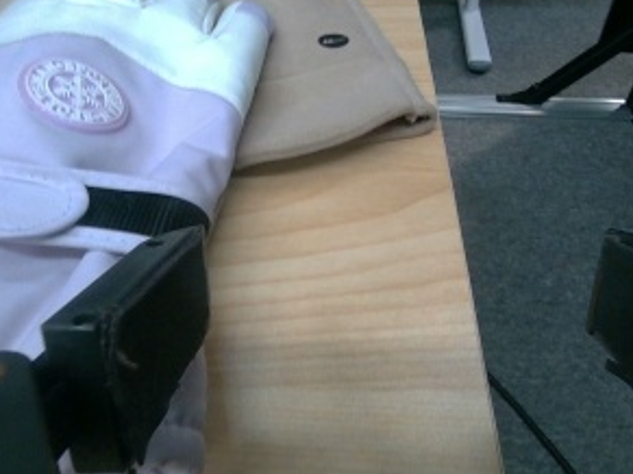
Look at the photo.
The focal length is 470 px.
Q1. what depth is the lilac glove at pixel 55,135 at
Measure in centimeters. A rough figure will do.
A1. It's 14 cm away.

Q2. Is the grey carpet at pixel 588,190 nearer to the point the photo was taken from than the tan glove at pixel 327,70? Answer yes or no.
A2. No

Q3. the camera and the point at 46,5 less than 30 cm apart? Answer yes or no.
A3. Yes

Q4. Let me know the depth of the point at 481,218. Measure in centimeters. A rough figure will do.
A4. About 102 cm from the camera.

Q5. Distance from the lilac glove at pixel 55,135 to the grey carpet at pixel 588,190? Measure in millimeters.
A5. Best guess: 1157 mm.

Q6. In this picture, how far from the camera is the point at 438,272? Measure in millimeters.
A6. Somewhere near 147 mm.

